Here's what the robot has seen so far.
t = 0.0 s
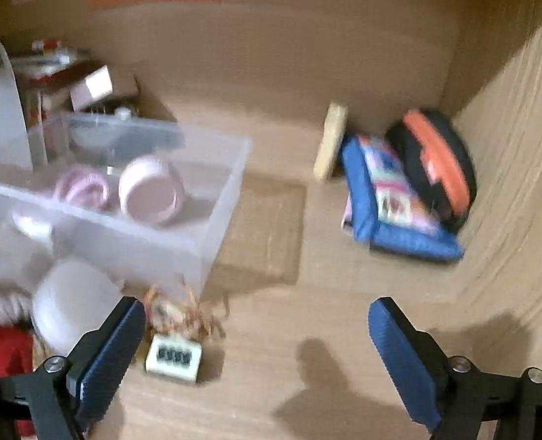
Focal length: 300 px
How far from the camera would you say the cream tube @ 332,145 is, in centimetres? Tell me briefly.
Roughly 36.3 cm from the viewpoint.
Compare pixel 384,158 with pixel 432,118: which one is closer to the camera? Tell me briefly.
Should be pixel 432,118.
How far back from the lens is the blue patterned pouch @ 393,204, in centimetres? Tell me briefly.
Depth: 27.3 cm.
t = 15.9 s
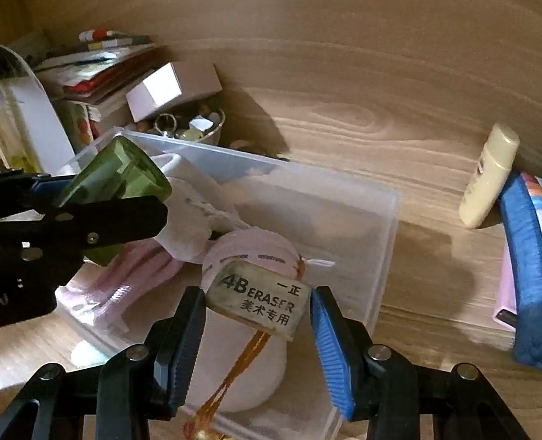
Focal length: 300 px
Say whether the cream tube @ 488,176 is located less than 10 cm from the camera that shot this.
No.
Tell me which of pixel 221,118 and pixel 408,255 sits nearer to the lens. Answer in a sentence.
I'd say pixel 408,255.
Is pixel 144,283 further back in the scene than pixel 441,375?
Yes.
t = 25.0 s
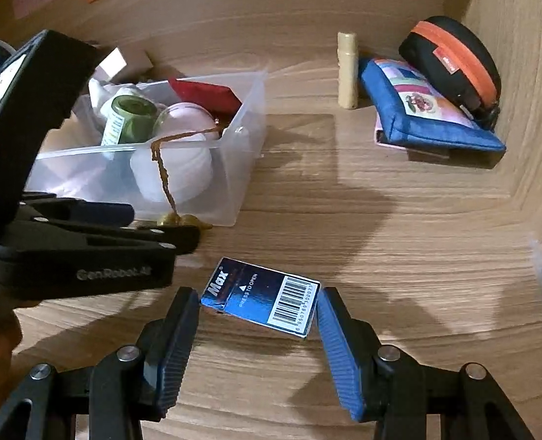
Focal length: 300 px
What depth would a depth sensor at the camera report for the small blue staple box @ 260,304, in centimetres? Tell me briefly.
Close to 11.8 cm.
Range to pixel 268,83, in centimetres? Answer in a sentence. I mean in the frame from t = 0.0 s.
That's 37.5 cm.
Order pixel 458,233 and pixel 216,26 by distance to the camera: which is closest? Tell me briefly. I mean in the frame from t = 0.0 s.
Closer: pixel 458,233
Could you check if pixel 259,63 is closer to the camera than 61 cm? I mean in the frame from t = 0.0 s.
Yes.
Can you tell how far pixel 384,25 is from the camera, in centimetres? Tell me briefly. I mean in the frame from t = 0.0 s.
Roughly 30.8 cm.
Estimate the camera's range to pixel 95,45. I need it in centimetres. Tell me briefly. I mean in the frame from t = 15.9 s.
About 25.5 cm from the camera.
